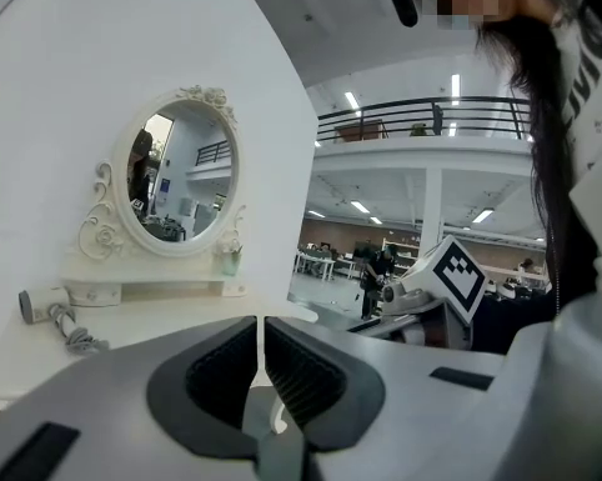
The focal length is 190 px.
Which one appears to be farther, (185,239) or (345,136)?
(345,136)

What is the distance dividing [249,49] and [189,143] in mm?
679

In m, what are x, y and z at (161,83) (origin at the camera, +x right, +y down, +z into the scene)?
(-0.494, -0.583, 0.437)

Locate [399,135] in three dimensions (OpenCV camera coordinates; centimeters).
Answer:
(186.9, -187.4, 306.2)

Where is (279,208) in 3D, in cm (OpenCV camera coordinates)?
(-12.8, -19.4, 110.6)

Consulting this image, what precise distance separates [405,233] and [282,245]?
6.078 meters

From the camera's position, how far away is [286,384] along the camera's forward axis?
0.083 meters

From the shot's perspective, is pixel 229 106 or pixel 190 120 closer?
pixel 190 120

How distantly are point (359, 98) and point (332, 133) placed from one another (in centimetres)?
190.5

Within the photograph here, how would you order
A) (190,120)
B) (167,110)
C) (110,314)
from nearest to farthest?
(110,314) → (167,110) → (190,120)

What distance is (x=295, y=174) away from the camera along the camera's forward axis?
120.2 centimetres

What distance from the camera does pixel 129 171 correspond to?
428mm

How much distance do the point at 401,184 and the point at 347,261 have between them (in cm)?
346.5

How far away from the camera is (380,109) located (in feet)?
9.931

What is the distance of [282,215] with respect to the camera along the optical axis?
3.768 ft

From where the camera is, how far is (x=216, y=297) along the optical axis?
2.301 ft

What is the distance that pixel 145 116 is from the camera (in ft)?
1.330

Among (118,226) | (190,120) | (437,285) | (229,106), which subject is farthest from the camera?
(229,106)

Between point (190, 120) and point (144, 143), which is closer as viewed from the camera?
point (144, 143)

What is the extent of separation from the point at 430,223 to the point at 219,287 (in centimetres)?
263.6

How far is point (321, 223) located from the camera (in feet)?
21.654

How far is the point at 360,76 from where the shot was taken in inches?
137.23

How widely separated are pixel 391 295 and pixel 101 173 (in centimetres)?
74.2
